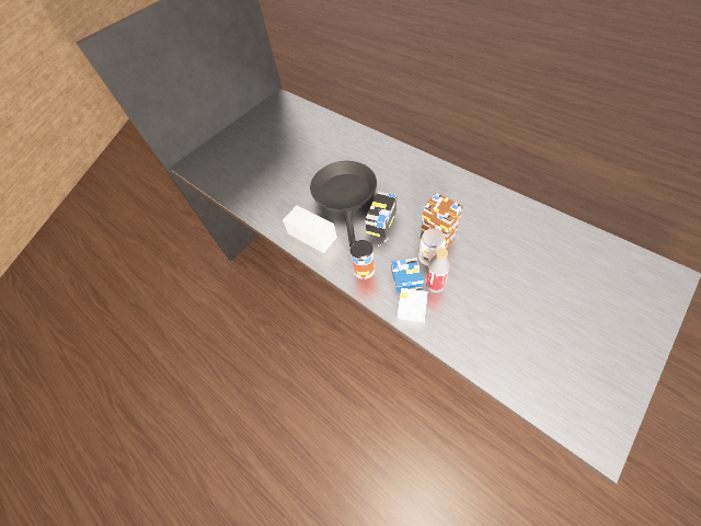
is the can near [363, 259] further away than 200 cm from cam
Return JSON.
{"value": false}
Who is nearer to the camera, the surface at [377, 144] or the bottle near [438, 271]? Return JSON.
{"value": "bottle near [438, 271]"}
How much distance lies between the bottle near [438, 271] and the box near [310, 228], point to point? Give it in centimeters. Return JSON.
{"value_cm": 42.7}
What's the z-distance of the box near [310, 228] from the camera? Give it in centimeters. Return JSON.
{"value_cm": 114.2}
